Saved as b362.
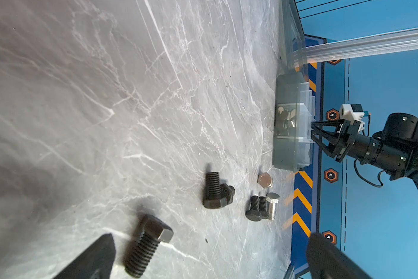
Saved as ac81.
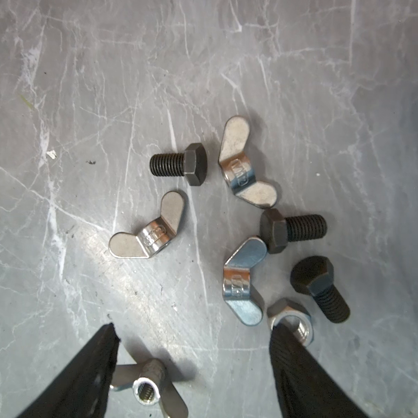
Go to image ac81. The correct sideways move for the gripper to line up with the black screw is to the right.
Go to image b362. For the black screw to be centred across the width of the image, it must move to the right.
